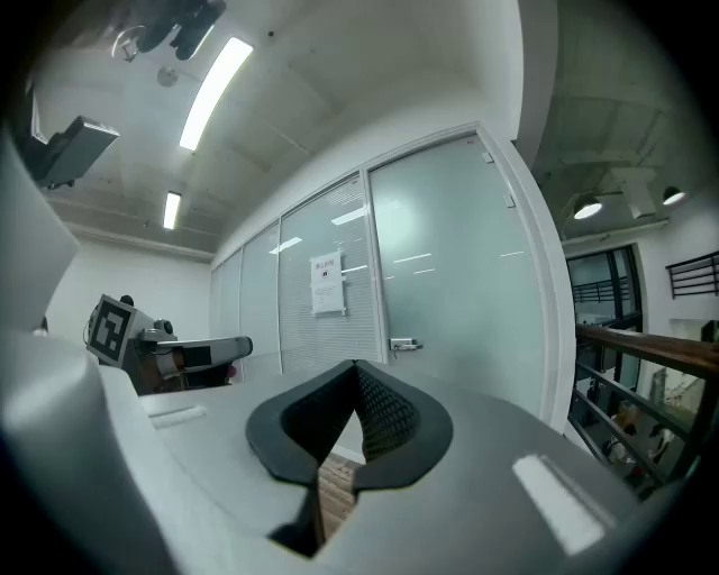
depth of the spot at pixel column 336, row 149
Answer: 1.37 metres
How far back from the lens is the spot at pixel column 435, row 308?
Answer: 0.86 metres
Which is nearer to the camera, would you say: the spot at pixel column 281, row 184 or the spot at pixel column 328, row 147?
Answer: the spot at pixel column 328, row 147
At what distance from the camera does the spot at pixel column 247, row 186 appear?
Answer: 2.59 metres
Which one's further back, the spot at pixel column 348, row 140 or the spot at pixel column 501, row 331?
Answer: the spot at pixel column 348, row 140
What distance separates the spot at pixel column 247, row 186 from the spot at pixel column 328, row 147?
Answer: 2.16 metres
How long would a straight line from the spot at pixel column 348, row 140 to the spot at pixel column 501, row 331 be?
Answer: 1.84 metres
